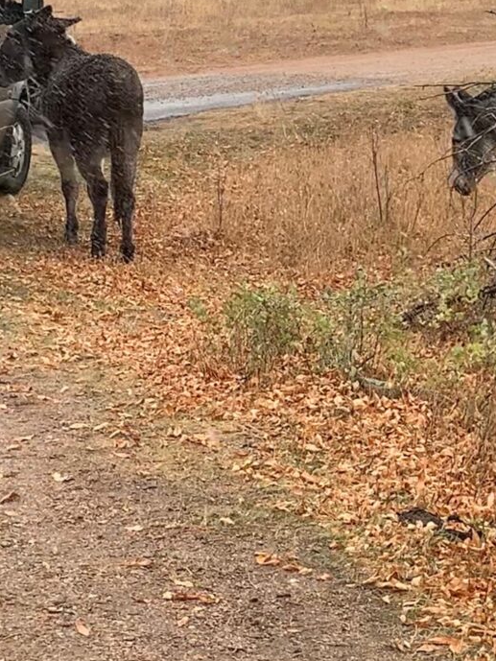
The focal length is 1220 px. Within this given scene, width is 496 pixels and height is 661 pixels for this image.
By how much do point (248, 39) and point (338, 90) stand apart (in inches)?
488

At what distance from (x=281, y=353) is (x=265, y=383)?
38cm

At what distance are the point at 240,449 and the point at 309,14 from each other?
35.0 meters

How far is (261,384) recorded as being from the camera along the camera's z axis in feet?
22.1

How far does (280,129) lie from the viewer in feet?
55.7

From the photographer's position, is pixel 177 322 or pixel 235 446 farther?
pixel 177 322

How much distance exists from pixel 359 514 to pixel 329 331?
2002mm

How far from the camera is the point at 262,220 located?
11453mm

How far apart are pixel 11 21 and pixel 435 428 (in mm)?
6995

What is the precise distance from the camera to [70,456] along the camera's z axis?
571 centimetres

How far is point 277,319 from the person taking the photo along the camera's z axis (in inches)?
283

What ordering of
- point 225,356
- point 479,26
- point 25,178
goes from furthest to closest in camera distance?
point 479,26 → point 25,178 → point 225,356

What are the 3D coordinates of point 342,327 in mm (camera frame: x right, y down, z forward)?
(561, -17, 7222)

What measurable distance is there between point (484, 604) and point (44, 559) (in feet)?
5.35

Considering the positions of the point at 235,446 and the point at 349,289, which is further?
the point at 349,289

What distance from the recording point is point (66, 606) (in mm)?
4278

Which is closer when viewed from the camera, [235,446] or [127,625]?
[127,625]

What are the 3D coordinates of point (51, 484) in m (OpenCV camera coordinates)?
(-0.86, 0.67, 5.37)

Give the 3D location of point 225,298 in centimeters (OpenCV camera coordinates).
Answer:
(-16, -22, 865)

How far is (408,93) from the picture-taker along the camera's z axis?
1949cm

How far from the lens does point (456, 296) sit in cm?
824

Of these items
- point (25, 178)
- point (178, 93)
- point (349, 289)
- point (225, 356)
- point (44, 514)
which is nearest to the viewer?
point (44, 514)

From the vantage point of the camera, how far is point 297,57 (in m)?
30.3
